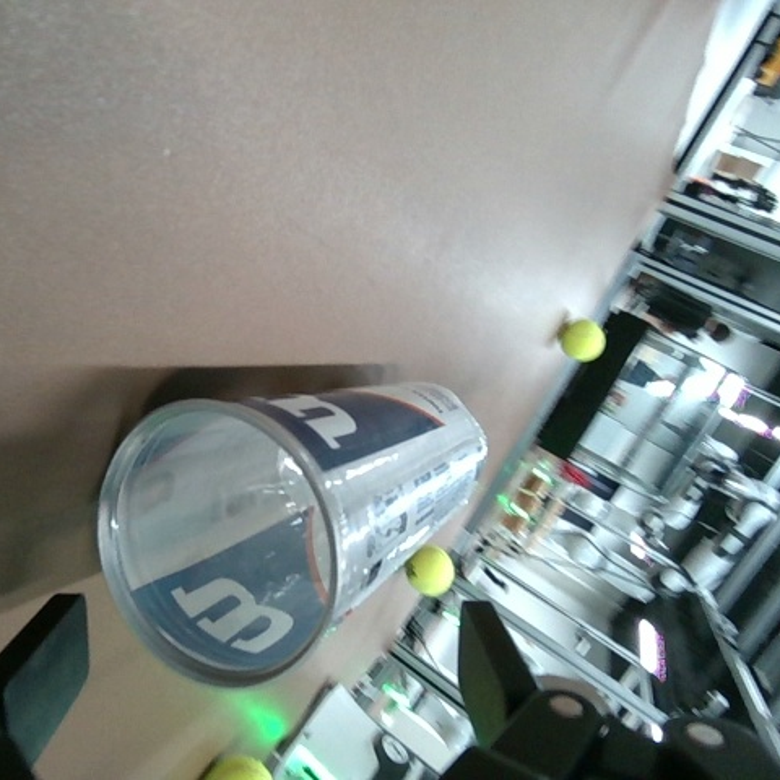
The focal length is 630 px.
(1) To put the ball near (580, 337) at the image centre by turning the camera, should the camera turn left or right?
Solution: right
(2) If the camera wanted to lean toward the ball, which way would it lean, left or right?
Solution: right
